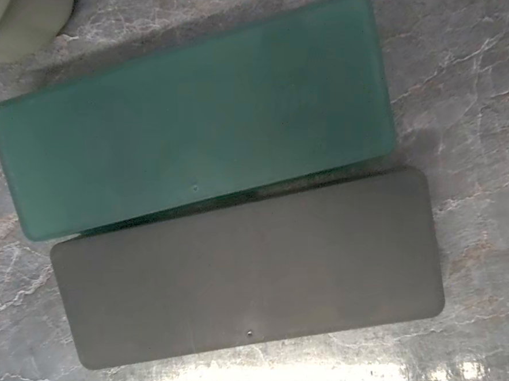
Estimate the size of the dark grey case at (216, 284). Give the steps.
Physical span ≈ 18.8 cm
Opposite edges: (67, 316), (435, 239)
Span in pixels = √((435 - 67)² + (316 - 239)²) = 376 px
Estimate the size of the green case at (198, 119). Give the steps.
Physical span ≈ 18.7 cm
Opposite edges: (4, 171), (383, 70)
Span in pixels = √((383 - 4)² + (171 - 70)²) = 392 px
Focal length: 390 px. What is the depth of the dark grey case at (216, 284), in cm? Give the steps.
Depth = focal length × physical span / span in pixels = 390 × 18.8 / 376 = 19.5 cm
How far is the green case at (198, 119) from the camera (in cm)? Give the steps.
Depth = focal length × physical span / span in pixels = 390 × 18.7 / 392 = 18.6 cm
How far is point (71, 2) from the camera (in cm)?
19.3
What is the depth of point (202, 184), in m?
0.182
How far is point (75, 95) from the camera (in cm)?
18.1
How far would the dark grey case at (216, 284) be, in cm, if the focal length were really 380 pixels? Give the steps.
Depth = focal length × physical span / span in pixels = 380 × 18.8 / 376 = 19.0 cm
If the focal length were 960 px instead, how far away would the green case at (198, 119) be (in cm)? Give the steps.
Depth = focal length × physical span / span in pixels = 960 × 18.7 / 392 = 45.8 cm
